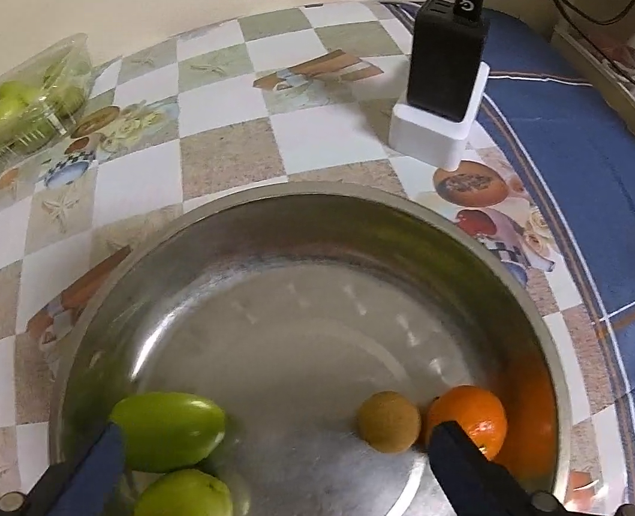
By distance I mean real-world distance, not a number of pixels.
1. Give me the direct distance from pixel (x=279, y=204) to pixel (x=297, y=230).
around 1.6 cm
2. Give me the direct distance from pixel (x=461, y=496) to pixel (x=20, y=109).
around 41.1 cm
3. Give me the direct distance from pixel (x=421, y=70) to pixel (x=439, y=218).
around 8.8 cm
4. How far is pixel (x=461, y=496) from me, looking through this camera?
around 7.7 cm
5. Depth order question: does pixel (x=501, y=497) come after pixel (x=297, y=230) going away from the camera?
no
6. When you look at this picture and think about how far things are from the camera, which would you say is nearer, pixel (x=279, y=204) or pixel (x=20, y=109)?
pixel (x=279, y=204)
